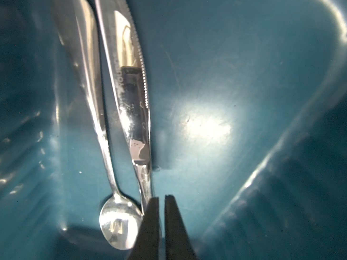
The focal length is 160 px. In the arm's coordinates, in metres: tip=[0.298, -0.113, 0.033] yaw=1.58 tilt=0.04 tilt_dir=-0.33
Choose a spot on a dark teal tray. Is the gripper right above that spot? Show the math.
Dark teal tray: pixel (236, 74)
Spot straight below the gripper: (157, 175)
Gap right in the image ≈ 0.039 m
Gap up in the image ≈ 0.070 m
Image right, in the arm's axes = (cos(yaw), sin(yaw)) = (cos(1.58), sin(1.58)) = (-0.009, 1.000)
Image up, in the arm's axes = (-sin(yaw), cos(yaw)) = (-1.000, -0.009)
Move = gap right × image right + gap up × image up = 0.039 × (-0.009, 1.000) + 0.070 × (-1.000, -0.009) = (-0.070, 0.038) m
Target = tip + move = (0.298, -0.113) + (-0.070, 0.038) = (0.228, -0.075) m
Length of the move = √((-0.070)² + 0.038²) = 0.080 m
Lined up (within 0.02 m)? 0.080 ≥ 0.02, so no
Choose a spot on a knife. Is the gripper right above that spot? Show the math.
Knife: pixel (125, 86)
Spot straight below the gripper: (157, 175)
Gap right in the image ≈ -0.014 m
Gap up in the image ≈ 0.065 m
Image right, in the arm's axes = (cos(yaw), sin(yaw)) = (cos(1.58), sin(1.58)) = (-0.009, 1.000)
Image up, in the arm's axes = (-sin(yaw), cos(yaw)) = (-1.000, -0.009)
Move = gap right × image right + gap up × image up = -0.014 × (-0.009, 1.000) + 0.065 × (-1.000, -0.009) = (-0.065, -0.015) m
Target = tip + move = (0.298, -0.113) + (-0.065, -0.015) = (0.233, -0.128) m
Length of the move = √((-0.065)² + (-0.015)²) = 0.067 m
Lined up (within 0.02 m)? 0.067 ≥ 0.02, so no
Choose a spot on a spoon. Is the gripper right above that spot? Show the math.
Spoon: pixel (81, 74)
Spot straight below the gripper: (157, 175)
Gap right in the image ≈ -0.037 m
Gap up in the image ≈ 0.068 m
Image right, in the arm's axes = (cos(yaw), sin(yaw)) = (cos(1.58), sin(1.58)) = (-0.009, 1.000)
Image up, in the arm's axes = (-sin(yaw), cos(yaw)) = (-1.000, -0.009)
Move = gap right × image right + gap up × image up = -0.037 × (-0.009, 1.000) + 0.068 × (-1.000, -0.009) = (-0.068, -0.038) m
Target = tip + move = (0.298, -0.113) + (-0.068, -0.038) = (0.230, -0.151) m
Length of the move = √((-0.068)² + (-0.038)²) = 0.078 m
Lined up (within 0.02 m)? 0.078 ≥ 0.02, so no
